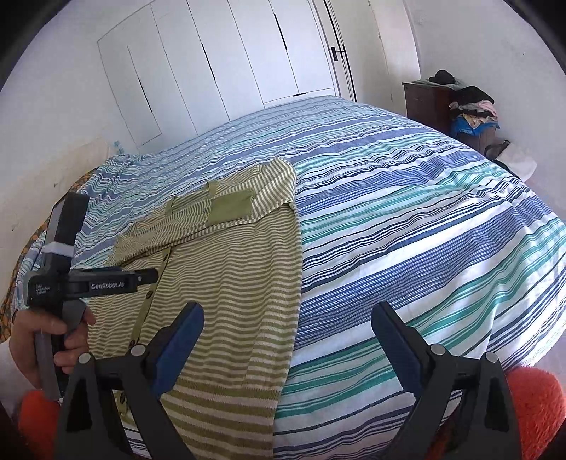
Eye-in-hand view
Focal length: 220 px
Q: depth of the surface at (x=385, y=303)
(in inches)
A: 3.9 inches
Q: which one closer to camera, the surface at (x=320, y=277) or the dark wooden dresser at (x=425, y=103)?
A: the surface at (x=320, y=277)
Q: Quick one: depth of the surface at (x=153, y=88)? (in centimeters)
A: 156.4 centimeters
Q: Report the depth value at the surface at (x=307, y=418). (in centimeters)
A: 11.6 centimeters
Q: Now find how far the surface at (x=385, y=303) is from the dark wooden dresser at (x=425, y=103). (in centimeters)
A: 182.0 centimeters
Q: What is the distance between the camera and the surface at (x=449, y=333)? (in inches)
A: 4.8 inches
